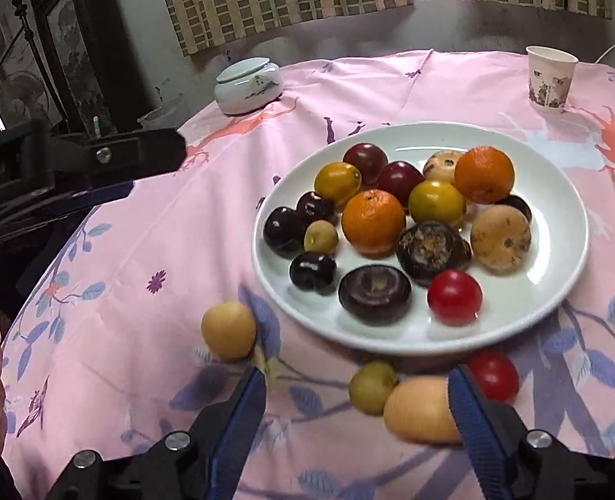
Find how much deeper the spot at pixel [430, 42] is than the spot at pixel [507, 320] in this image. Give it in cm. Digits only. 77.5
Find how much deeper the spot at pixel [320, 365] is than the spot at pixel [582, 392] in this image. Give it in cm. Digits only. 7.3
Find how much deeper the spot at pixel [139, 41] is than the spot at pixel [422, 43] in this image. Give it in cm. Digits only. 35.4
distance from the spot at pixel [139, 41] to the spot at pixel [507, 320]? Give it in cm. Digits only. 184.3
